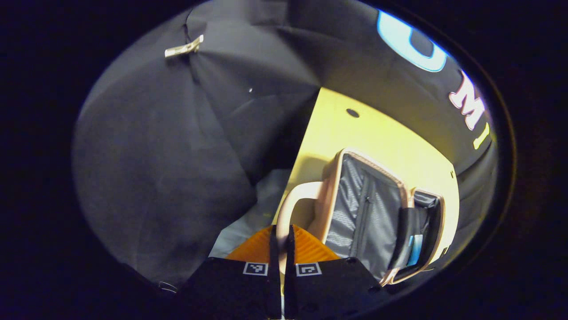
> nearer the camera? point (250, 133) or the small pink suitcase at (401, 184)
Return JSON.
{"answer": "small pink suitcase at (401, 184)"}
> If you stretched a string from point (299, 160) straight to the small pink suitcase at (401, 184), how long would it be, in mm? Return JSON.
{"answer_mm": 258}
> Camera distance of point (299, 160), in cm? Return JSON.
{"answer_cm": 32.9}
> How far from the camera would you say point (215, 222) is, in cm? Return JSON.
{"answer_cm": 60.3}
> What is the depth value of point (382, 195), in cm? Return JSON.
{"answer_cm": 22.9}
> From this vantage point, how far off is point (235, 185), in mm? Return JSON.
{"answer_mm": 561}
